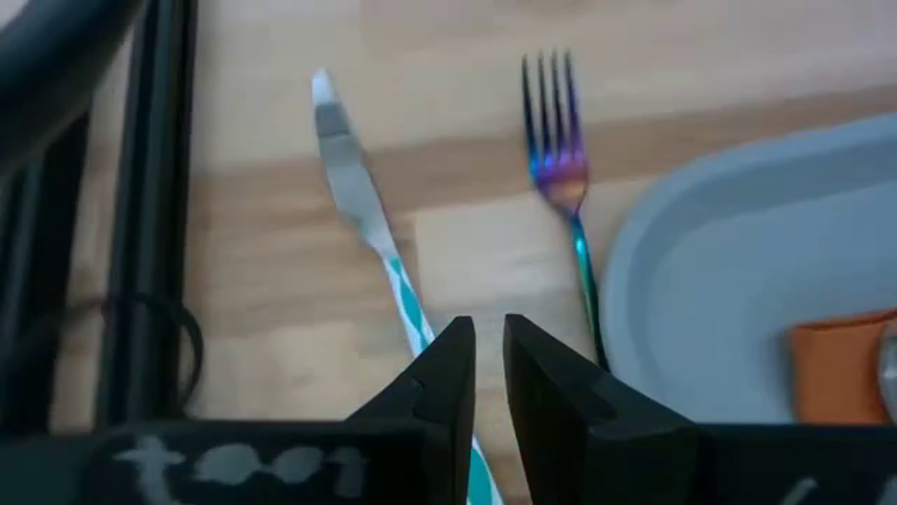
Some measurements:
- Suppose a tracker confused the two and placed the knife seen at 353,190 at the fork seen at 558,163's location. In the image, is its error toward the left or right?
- right
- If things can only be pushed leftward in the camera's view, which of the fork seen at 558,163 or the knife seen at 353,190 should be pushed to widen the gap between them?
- the knife
